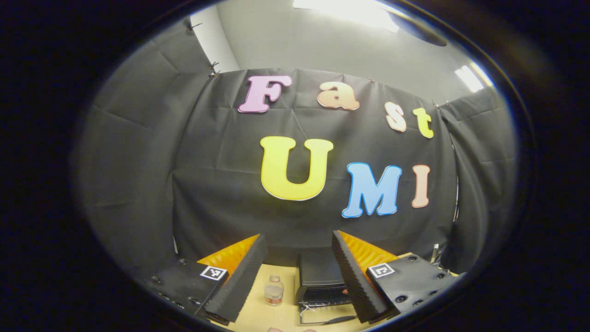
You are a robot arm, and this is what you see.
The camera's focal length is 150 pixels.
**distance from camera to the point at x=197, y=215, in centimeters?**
62.8 centimeters

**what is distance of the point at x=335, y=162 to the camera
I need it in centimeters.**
70.5 centimeters

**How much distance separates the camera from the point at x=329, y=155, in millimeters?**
709 millimeters

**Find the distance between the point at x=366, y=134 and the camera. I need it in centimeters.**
72.6 centimeters

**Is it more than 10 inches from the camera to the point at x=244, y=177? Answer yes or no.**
Yes

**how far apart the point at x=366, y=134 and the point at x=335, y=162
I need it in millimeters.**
263 millimeters

